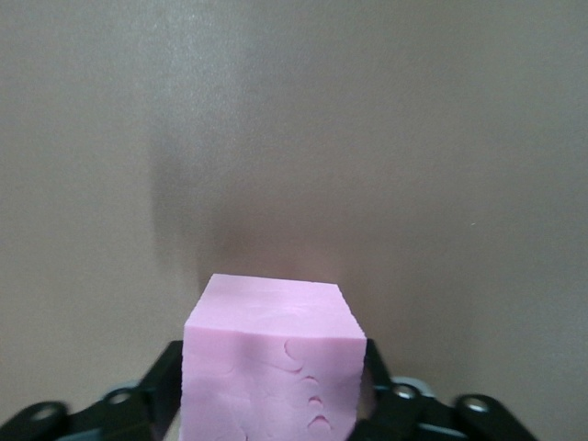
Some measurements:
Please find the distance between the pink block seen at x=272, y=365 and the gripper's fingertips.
2.0 inches

